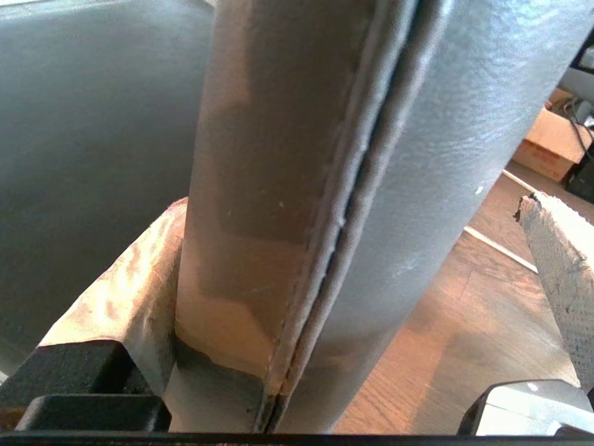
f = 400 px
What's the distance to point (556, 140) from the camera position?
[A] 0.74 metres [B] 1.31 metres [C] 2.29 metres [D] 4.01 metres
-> [B]
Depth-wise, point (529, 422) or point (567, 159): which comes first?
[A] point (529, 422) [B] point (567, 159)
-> [A]
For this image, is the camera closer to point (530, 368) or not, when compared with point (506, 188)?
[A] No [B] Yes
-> [B]
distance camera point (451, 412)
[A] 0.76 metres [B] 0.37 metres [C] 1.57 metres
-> [A]
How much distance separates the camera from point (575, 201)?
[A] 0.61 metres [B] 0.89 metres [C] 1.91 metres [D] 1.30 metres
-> [D]
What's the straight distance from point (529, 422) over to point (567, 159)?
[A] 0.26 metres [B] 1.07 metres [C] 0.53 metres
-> [B]
